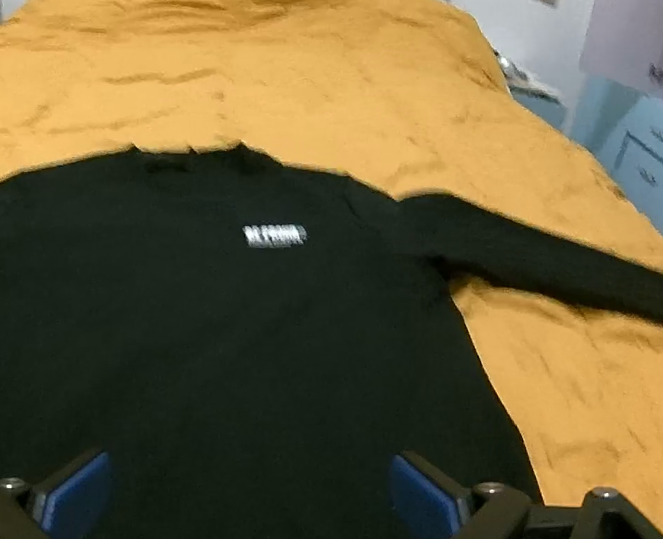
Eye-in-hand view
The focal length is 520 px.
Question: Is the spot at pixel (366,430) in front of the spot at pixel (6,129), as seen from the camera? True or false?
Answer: True

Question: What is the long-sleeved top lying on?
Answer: The top is lying on the bed cover.

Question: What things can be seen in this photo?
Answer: A black top, a yellow-orange bed cover, blue drawers, gripper fingers

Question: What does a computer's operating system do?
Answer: It manages the computer's hardware and lets other programs run.

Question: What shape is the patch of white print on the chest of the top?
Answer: A small rectangle

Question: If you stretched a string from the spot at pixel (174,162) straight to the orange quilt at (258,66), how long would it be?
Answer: 0.668m

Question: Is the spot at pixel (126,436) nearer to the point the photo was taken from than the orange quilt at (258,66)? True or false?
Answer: True

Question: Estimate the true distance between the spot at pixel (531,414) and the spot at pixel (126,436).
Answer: 0.322m

